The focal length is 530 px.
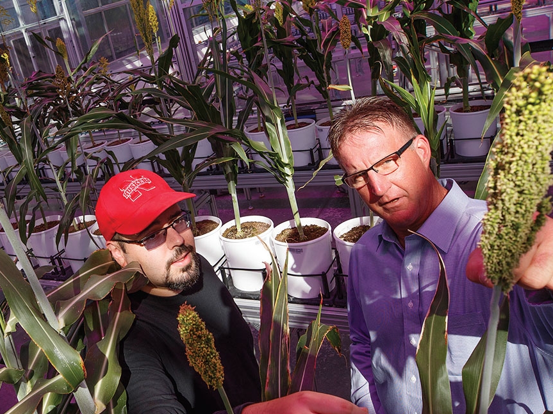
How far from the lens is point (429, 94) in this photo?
5.47 feet

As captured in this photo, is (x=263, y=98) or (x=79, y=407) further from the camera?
(x=263, y=98)

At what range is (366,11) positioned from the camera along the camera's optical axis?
1.86 metres

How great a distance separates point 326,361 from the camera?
106 inches

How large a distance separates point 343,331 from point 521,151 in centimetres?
123

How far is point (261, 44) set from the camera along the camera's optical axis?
1962 mm

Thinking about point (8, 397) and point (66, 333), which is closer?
point (66, 333)

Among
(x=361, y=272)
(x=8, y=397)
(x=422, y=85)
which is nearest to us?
(x=361, y=272)

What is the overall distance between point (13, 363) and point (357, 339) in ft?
2.51

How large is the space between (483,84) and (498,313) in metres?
2.63

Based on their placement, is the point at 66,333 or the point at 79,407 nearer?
the point at 79,407

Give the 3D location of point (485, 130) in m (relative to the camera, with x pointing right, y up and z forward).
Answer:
(0.49, 0.18, 1.36)

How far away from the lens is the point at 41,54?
6.76m

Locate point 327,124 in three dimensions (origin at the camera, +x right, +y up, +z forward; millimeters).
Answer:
(219, 365, 2484)

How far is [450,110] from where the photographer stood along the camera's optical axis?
237 centimetres

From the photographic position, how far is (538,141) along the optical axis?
1.11 feet

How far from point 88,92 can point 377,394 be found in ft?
7.20

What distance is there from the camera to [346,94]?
13.7ft

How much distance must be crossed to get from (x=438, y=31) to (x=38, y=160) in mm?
1414

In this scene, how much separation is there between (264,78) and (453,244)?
3.75ft

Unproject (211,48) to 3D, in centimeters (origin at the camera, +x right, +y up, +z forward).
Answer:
(-23, 53, 184)

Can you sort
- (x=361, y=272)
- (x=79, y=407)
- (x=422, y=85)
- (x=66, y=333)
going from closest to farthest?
1. (x=79, y=407)
2. (x=66, y=333)
3. (x=361, y=272)
4. (x=422, y=85)

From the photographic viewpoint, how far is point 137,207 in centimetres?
103
